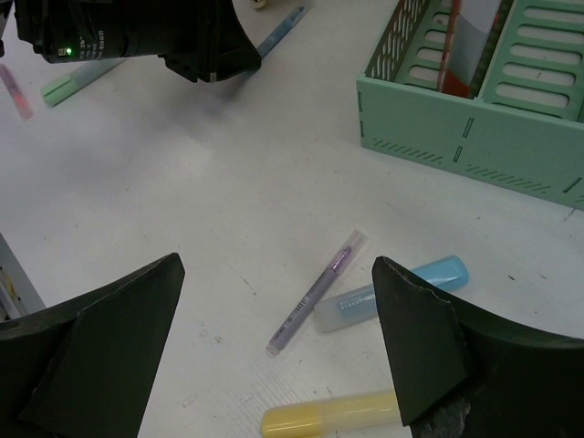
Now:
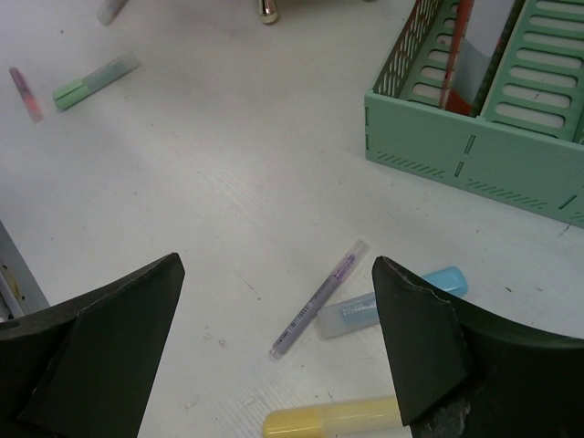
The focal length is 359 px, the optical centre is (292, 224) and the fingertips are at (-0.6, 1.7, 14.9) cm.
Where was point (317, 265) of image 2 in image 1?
[313, 257]
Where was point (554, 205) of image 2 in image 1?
[558, 189]
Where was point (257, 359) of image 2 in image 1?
[254, 356]
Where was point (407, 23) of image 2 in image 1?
[400, 1]
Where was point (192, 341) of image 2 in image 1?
[188, 338]
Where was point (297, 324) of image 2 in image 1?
[293, 319]
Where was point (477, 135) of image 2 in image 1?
[476, 118]
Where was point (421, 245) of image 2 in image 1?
[420, 235]
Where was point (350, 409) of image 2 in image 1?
[350, 404]
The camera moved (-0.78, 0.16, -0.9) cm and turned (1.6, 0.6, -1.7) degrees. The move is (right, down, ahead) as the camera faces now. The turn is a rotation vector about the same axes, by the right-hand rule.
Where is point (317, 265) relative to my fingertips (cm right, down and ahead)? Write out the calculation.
Match in image 1: (313, 257)
Lens distortion: small
Without the rotation = (313, 257) rotated by (-1.6, -0.6, 1.7) degrees = (308, 268)
Disparity in x = 308 - 317 = -9 px, too small to triangulate
Estimated depth ≈ 31.4 cm
Right of the camera = (x - centre x) · depth / focal length = (317 - 292) · 31.4 / 359 = 2.2 cm
Down from the camera = (y - centre y) · depth / focal length = (265 - 224) · 31.4 / 359 = 3.6 cm
From the fingertips = (right, down, depth) - fingertips = (2.2, 3.6, 31.4) - (-0.6, 1.7, 14.9) = (2.8, 1.9, 16.5) cm
Between the fingers? no
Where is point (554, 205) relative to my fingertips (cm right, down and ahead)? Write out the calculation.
Match in image 1: (558, 189)
Lens distortion: small
Without the rotation = (558, 189) rotated by (-1.6, -0.6, 1.7) degrees = (552, 207)
Disparity in x = 552 - 554 = -2 px, too small to triangulate
Estimated depth ≈ 27.6 cm
Right of the camera ≈ 20.5 cm
Down from the camera ≈ -1.5 cm
From the fingertips = (right, down, depth) - fingertips = (20.5, -1.5, 27.6) - (-0.6, 1.7, 14.9) = (21.1, -3.2, 12.7) cm
Between the fingers? no
